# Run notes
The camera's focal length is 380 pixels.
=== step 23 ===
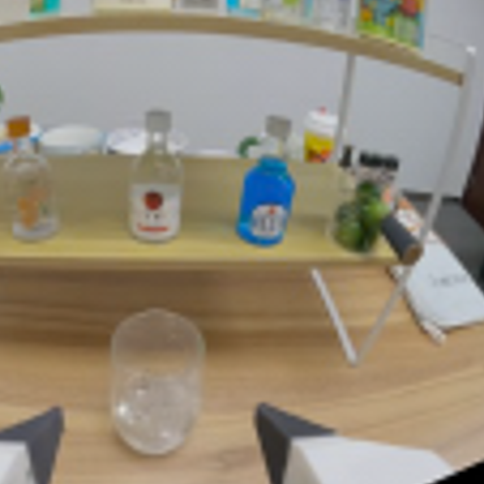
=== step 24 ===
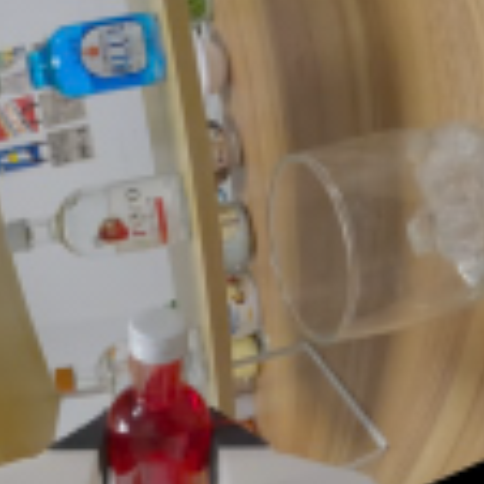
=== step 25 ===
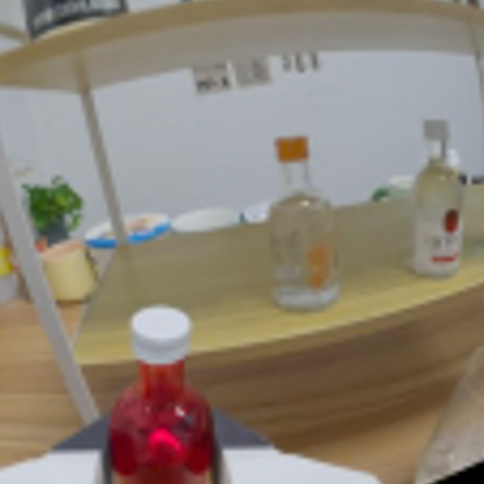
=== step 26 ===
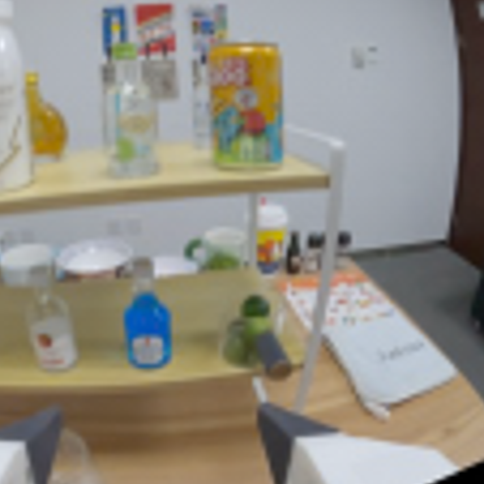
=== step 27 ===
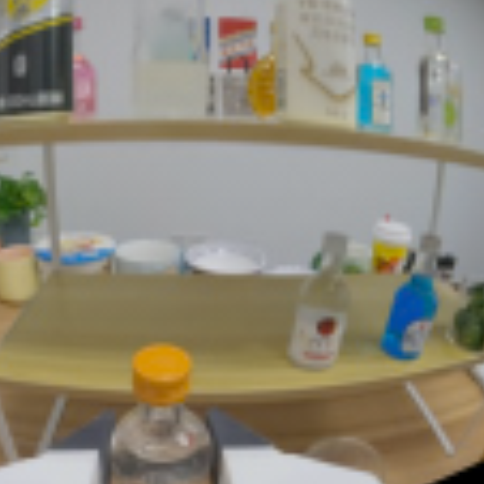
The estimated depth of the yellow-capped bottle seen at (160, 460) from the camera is four inches.
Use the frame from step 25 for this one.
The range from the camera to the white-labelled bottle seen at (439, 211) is eight inches.
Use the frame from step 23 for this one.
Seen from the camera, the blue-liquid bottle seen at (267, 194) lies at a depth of eleven inches.
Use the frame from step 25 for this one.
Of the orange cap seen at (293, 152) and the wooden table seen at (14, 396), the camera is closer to the orange cap.
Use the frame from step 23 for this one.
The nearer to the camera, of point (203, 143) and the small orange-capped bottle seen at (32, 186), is the small orange-capped bottle seen at (32, 186).
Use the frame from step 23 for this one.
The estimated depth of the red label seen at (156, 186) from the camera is ten inches.
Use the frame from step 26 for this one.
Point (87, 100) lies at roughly seventy inches from the camera.
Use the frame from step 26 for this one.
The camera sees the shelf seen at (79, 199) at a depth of nine inches.
